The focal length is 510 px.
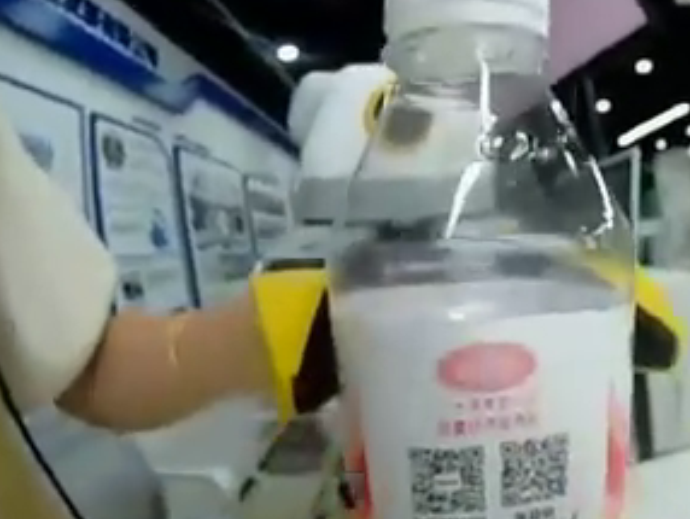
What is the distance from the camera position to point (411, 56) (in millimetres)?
95

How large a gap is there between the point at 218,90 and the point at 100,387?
316.7cm

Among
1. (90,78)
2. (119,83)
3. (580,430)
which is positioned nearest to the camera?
(580,430)

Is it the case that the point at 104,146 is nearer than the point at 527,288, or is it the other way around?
the point at 527,288

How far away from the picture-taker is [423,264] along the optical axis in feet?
0.264

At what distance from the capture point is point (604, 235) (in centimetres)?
8.1

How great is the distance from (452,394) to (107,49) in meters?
2.300

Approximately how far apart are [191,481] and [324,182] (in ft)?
4.262

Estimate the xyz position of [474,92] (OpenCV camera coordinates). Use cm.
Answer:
(2.2, -3.0, 8.7)

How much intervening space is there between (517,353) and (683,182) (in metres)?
5.356

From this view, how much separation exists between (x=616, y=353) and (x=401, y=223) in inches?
1.70

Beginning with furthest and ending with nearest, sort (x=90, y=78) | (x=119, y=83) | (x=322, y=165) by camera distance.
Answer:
(x=119, y=83)
(x=90, y=78)
(x=322, y=165)

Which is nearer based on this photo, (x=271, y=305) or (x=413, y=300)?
(x=413, y=300)

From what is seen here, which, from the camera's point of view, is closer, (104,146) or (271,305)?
(271,305)

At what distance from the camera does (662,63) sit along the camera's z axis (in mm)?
4212

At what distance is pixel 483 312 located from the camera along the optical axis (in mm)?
75

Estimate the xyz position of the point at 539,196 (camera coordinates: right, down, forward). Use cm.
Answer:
(3.2, -1.1, 8.1)

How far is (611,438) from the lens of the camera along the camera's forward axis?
0.077 metres

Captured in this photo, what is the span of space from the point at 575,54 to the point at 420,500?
664mm

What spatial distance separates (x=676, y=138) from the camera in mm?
4222

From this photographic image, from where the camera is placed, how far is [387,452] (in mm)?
80

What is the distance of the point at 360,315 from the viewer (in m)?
0.085

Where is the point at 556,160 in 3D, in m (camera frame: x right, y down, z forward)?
(0.036, -0.018, 0.084)
